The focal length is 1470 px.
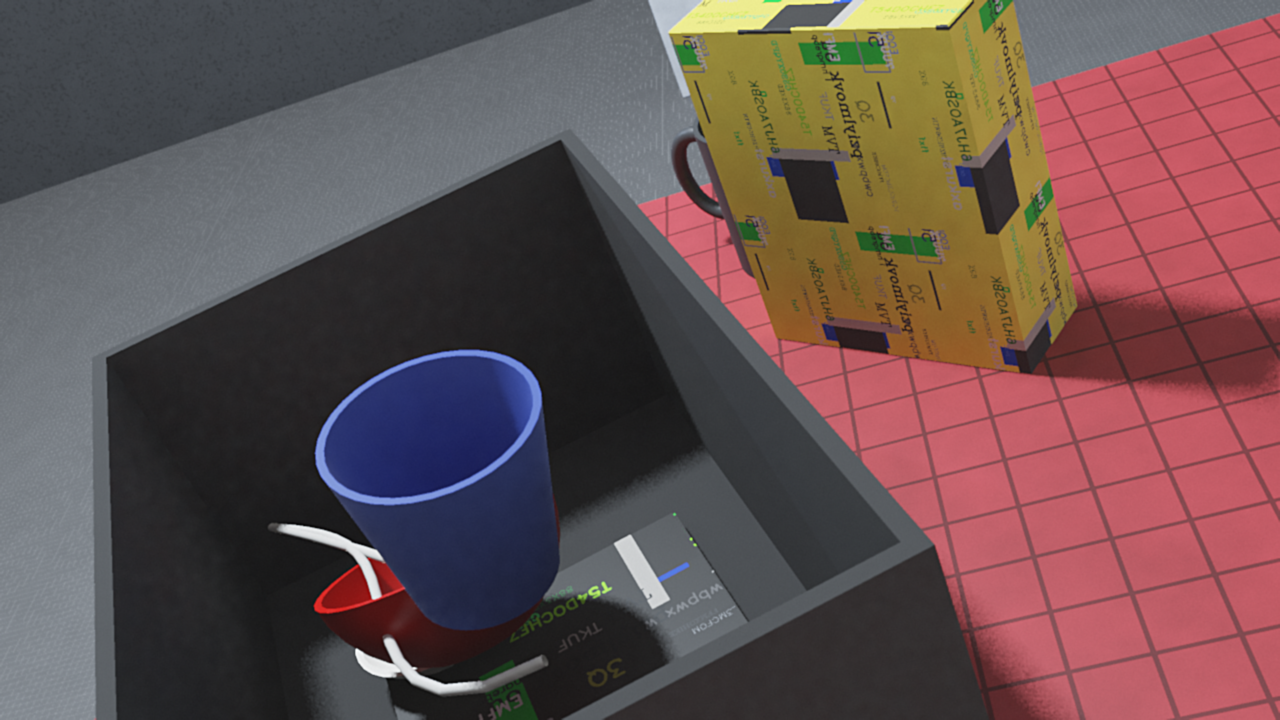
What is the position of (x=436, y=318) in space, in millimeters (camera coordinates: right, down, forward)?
(-105, -21, 757)

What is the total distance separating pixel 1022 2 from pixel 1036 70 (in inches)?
10.73

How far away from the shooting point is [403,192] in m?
2.869

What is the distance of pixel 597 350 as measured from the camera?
31.37 inches

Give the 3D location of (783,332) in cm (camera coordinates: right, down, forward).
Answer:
(8.1, -1.6, 82.9)

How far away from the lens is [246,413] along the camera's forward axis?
747 mm

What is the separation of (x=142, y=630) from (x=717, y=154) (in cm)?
37.5

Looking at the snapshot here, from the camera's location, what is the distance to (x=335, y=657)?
2.425 feet

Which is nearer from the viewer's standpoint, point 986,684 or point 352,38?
point 986,684

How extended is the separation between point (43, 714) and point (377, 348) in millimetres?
1417

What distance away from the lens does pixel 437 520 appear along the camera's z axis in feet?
1.664

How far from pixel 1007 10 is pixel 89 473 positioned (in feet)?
6.752

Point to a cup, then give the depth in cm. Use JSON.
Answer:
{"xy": [436, 444], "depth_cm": 58.0}

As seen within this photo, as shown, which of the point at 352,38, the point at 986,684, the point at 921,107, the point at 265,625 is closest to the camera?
the point at 986,684

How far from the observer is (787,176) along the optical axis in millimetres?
747

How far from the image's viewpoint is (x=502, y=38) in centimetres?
337.0

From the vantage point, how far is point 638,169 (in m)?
2.605

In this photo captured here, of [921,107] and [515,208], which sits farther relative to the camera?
[515,208]
